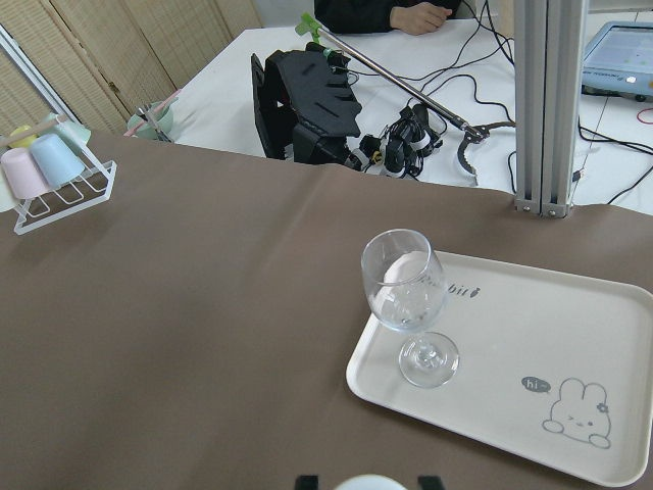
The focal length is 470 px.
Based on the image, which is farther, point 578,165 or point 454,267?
point 578,165

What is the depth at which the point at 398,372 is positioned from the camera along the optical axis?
1.821 ft

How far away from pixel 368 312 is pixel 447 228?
0.170m

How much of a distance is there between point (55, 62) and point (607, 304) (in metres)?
1.763

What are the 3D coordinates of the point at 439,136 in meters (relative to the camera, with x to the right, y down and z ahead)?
(0.225, -0.217, 0.954)

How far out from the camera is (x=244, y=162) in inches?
36.96

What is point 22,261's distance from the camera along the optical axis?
3.138ft

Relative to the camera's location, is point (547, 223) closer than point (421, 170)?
Yes

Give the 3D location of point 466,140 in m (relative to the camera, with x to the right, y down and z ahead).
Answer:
(0.270, -0.201, 0.917)

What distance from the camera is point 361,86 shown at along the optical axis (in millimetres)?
1194

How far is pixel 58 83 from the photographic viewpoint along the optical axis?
160.9cm

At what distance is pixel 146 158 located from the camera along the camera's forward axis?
1073mm

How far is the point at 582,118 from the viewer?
34.65 inches

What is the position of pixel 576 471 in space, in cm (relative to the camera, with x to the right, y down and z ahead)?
(23.1, 21.1, 43.6)

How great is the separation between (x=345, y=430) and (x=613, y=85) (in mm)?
786

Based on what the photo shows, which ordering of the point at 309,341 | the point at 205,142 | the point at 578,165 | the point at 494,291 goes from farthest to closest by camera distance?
the point at 205,142, the point at 578,165, the point at 309,341, the point at 494,291

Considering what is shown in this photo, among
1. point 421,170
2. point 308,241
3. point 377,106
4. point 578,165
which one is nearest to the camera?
point 308,241

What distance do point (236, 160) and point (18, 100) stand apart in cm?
111.5

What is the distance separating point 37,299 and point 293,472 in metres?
0.619

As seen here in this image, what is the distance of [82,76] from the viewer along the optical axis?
5.472ft

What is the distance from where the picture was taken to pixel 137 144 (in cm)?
113.2

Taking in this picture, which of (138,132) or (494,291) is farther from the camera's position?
(138,132)

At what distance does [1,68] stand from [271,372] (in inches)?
60.73
